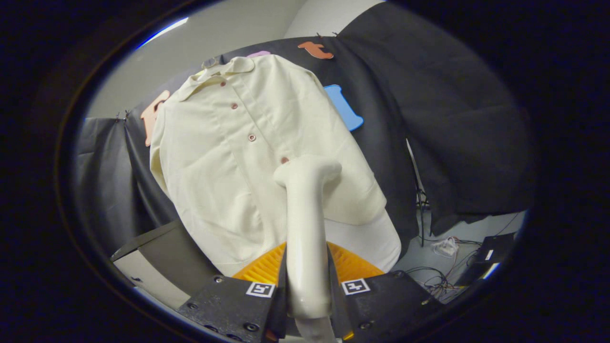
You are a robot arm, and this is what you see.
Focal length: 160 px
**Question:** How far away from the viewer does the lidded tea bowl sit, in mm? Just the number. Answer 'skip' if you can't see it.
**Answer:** skip

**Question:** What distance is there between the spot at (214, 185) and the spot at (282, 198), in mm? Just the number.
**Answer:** 134

